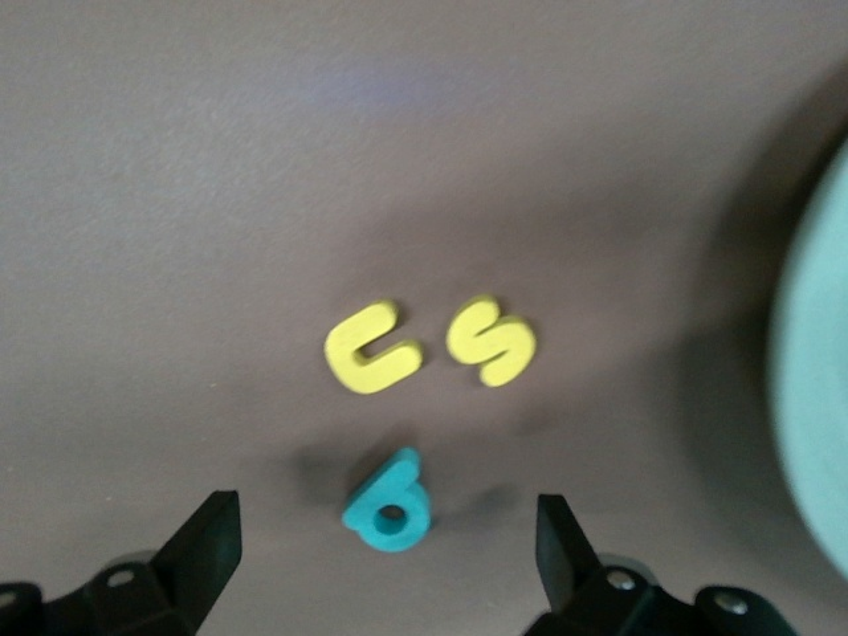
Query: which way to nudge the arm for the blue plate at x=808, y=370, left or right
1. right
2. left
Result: 1
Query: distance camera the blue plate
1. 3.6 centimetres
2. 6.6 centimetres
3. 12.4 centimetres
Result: 3
